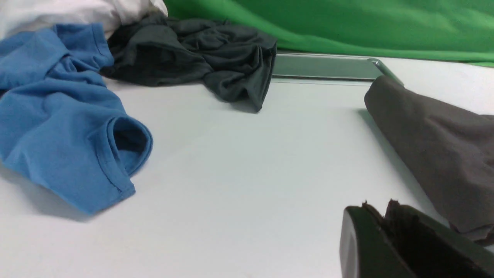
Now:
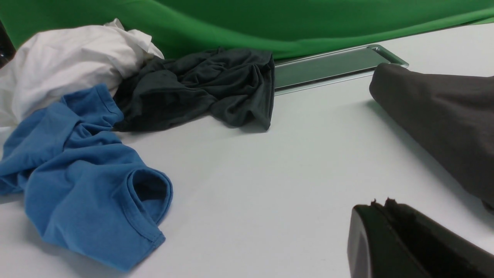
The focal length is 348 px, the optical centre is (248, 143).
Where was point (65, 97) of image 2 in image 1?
[57, 26]
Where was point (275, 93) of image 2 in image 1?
[272, 79]
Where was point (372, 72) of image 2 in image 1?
[369, 83]
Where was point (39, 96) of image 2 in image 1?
[30, 18]
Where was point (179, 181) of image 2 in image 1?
[160, 139]
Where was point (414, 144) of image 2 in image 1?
[396, 158]
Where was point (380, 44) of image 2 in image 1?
[381, 59]
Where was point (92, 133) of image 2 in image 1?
[78, 70]
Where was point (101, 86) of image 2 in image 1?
[97, 25]
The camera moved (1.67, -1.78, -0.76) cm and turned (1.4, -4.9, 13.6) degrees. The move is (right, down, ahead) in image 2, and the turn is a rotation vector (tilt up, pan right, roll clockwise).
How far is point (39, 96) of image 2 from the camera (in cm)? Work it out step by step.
Same point in image 1: (30, 18)
Lens distortion: small
Corrected for the turn = (30, 18) rotated by (-1.4, 4.9, -13.6) degrees = (50, 82)
Disparity in y = 82 - 96 = -14 px
Pixels from centre = 82 - 143 = -61 px
Depth = (focal length * move down - pixels from centre * move ahead) / disparity = (348 * (-1.78) - (-61) * (-0.76)) / (-14) = (-619.44 - 46.36) / (-14) = -665.8 / (-14) = 47.6 cm
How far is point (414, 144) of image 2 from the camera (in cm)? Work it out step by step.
Same point in image 1: (396, 158)
Lens distortion: small
Corrected for the turn = (396, 158) rotated by (-1.4, 4.9, -13.6) degrees = (433, 127)
Disparity in x = 433 - 414 = 19 px
Pixels from centre = 433 - 248 = 185 px
Depth = (focal length * move right - pixels from centre * move ahead) / disparity = (348 * 1.67 - 185 * (-0.76)) / 19 = (581.16 - (-140.6)) / 19 = 721.76 / 19 = 38.0 cm
